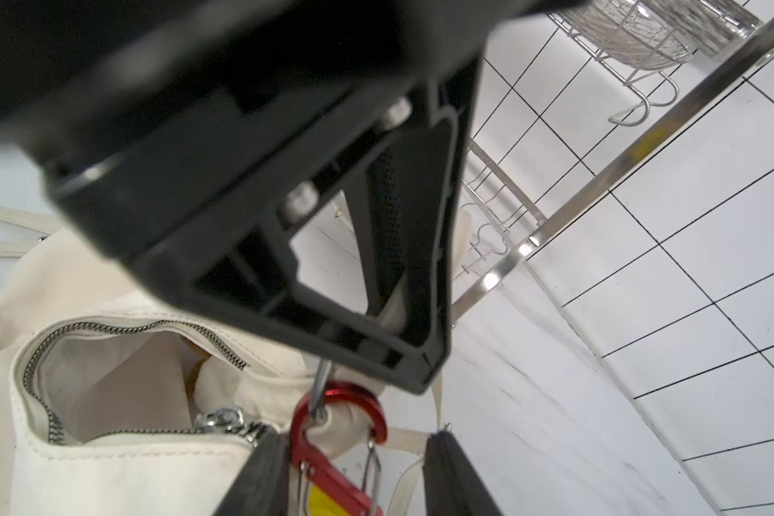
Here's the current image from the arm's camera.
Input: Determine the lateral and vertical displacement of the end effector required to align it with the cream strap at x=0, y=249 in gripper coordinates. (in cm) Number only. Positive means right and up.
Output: -28.9, -7.3
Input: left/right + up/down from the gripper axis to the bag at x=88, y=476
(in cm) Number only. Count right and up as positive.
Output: -8.8, -3.9
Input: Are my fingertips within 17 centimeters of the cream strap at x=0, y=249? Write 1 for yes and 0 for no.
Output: 0
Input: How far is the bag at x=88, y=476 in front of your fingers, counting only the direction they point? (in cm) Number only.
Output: 1.9
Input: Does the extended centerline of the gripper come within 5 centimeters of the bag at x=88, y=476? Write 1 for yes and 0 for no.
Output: 0
